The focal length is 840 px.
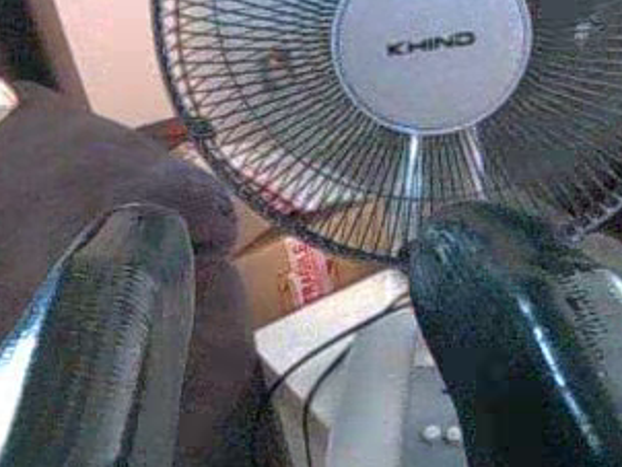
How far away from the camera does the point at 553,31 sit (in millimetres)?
522

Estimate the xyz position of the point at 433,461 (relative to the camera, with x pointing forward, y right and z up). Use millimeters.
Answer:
(694, 98, -184)

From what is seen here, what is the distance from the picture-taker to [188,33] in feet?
1.764

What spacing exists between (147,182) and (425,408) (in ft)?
1.102

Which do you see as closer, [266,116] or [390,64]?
[390,64]

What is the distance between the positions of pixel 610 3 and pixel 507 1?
0.104 meters

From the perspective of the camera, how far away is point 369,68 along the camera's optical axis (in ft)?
1.513

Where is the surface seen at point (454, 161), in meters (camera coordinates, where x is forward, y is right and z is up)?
(0.549, 0.092, 0.048)

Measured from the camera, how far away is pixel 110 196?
80.0 cm

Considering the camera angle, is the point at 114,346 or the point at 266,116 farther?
the point at 266,116

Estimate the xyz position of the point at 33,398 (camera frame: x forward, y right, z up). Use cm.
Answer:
(6.1, -2.0, -1.2)

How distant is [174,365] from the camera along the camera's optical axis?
0.279ft

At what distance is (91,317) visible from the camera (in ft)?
0.224

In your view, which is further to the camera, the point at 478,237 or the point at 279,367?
the point at 279,367

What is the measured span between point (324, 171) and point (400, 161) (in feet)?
0.173

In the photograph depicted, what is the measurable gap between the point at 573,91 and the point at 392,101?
138 millimetres

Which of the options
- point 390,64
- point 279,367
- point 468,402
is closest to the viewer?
point 468,402

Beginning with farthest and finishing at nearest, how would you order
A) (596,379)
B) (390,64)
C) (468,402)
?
1. (390,64)
2. (468,402)
3. (596,379)

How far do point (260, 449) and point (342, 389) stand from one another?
203 mm

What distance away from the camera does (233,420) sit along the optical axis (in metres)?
0.913

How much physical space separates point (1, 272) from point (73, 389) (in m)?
0.773

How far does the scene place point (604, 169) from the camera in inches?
21.47

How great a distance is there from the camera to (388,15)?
448 mm
